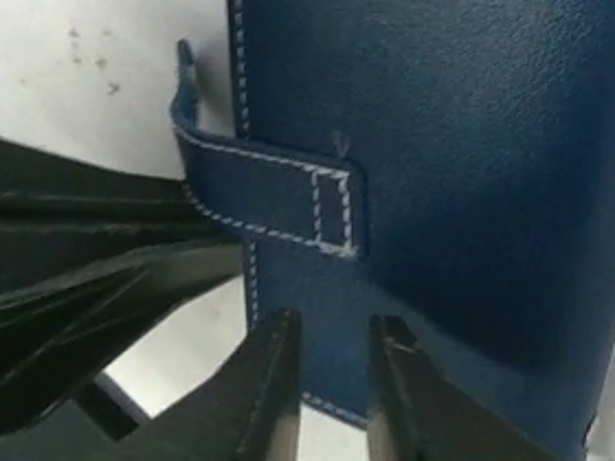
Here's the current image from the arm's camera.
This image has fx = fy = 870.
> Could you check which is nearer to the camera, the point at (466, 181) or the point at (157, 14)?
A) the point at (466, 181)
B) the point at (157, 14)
A
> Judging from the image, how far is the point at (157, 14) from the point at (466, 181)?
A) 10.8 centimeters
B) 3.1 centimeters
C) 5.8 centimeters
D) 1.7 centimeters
A
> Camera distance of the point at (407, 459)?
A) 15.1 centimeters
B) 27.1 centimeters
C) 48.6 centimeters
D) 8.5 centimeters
D
